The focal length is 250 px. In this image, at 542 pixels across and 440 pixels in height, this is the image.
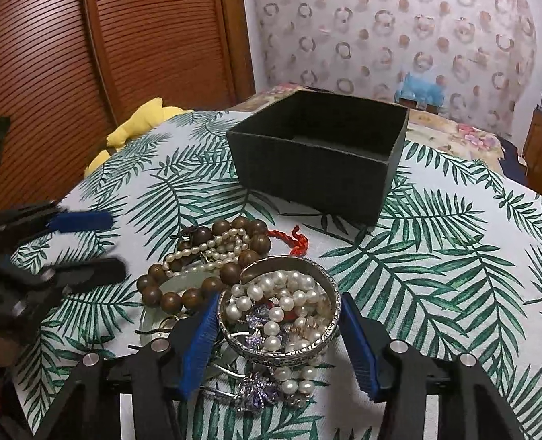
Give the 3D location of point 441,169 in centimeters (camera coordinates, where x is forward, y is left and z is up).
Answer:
(21.7, -18.2, 5.7)

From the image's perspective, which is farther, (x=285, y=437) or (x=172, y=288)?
(x=172, y=288)

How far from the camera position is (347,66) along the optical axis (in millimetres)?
1662

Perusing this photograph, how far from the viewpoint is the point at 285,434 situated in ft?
0.282

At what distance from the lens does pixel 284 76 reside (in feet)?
6.587

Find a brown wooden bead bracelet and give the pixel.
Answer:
(200, 290)

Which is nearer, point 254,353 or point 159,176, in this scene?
point 254,353

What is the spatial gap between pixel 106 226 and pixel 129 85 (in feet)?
2.982

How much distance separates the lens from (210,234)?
0.170 metres

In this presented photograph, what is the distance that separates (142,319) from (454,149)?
113.6 centimetres

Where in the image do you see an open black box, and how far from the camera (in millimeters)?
[317, 162], 161 millimeters

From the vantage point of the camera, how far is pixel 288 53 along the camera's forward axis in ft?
6.002

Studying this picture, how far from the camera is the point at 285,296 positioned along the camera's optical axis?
0.119 meters

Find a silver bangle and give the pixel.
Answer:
[281,351]

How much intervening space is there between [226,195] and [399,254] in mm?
153

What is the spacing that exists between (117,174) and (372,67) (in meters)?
1.981

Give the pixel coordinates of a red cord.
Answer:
[298,240]

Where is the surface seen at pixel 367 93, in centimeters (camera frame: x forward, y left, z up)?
(173.3, -77.3, 105.2)

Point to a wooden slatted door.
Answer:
[79,65]

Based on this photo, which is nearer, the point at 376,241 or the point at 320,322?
the point at 320,322

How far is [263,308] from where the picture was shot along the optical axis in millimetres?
116

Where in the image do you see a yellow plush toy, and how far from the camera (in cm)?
(136,129), 61.8 cm

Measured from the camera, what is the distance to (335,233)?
0.174 m
